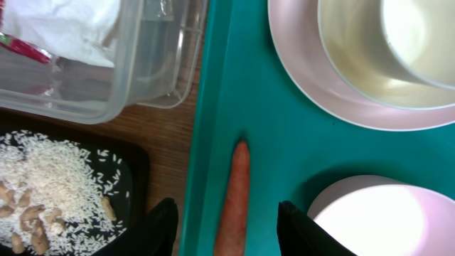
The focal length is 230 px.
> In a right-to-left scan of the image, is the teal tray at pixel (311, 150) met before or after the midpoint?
before
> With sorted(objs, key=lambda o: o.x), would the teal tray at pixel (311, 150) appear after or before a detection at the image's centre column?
after
